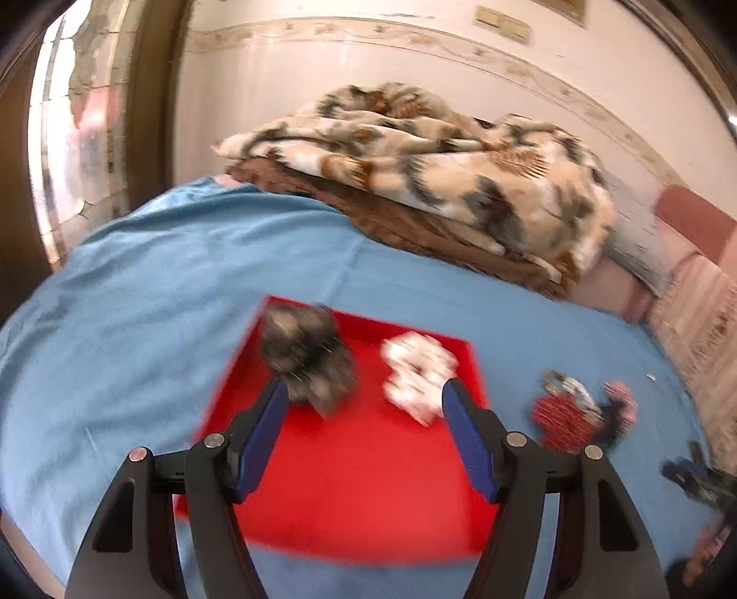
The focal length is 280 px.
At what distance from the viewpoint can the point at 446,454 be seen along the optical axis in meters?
0.23

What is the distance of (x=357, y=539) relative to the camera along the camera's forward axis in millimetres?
157

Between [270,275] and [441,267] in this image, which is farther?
[441,267]

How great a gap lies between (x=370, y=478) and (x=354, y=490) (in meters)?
0.02

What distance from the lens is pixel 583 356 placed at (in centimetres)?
40.5

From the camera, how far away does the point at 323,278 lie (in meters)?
0.41

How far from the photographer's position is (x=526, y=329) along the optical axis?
43.1 centimetres

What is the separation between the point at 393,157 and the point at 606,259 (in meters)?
0.60

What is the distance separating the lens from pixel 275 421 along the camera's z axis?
3.73 inches

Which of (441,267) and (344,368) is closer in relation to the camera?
(344,368)

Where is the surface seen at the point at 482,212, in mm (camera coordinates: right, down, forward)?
(217, -180, 473)

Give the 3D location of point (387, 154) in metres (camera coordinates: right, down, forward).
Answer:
(0.043, -0.313, 0.512)

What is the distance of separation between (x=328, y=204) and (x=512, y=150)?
430 mm

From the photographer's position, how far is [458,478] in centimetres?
21.2

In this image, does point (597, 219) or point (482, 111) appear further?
point (482, 111)

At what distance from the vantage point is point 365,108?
63.8 cm

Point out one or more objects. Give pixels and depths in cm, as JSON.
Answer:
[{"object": "red tray", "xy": [368, 483], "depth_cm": 19.6}]

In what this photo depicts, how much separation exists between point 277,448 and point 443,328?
268 mm
